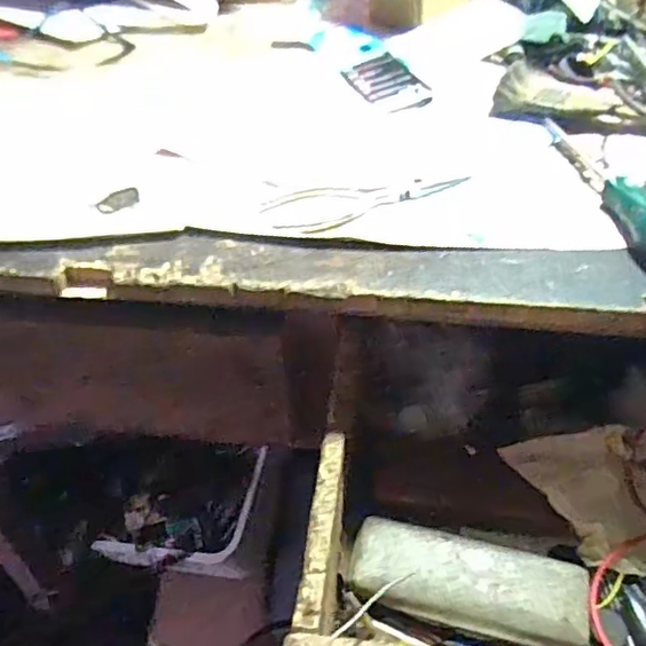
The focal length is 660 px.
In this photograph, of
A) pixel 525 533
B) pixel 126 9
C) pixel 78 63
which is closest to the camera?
pixel 525 533

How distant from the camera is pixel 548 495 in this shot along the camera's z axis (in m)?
0.459

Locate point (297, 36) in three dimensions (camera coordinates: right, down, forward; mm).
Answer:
(-26, -293, 675)

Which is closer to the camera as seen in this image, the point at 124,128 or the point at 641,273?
the point at 641,273

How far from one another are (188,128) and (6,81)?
0.770 ft

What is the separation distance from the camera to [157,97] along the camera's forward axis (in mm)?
602

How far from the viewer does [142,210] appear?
47.7 centimetres

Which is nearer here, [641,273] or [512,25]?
[641,273]

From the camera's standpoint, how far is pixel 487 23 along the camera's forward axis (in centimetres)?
64.9

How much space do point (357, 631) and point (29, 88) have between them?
0.569m

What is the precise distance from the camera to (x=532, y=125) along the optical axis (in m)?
0.538

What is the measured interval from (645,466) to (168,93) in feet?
1.671

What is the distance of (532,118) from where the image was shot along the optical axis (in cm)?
54.2

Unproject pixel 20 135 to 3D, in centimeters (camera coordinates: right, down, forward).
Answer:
(-26.4, -16.3, 57.6)

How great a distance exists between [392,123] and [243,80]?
0.162 meters

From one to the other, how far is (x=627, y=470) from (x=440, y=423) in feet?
0.464

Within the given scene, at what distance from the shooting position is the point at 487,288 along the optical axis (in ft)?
1.314

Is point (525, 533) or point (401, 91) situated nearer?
point (525, 533)

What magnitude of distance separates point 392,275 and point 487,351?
0.133 metres

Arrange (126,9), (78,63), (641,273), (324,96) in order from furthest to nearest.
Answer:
(126,9) > (78,63) > (324,96) > (641,273)

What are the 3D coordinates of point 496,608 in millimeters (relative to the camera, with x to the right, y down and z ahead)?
(109, 179, 413)

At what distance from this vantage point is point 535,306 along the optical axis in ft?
1.291

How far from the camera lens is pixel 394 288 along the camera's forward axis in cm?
40.5
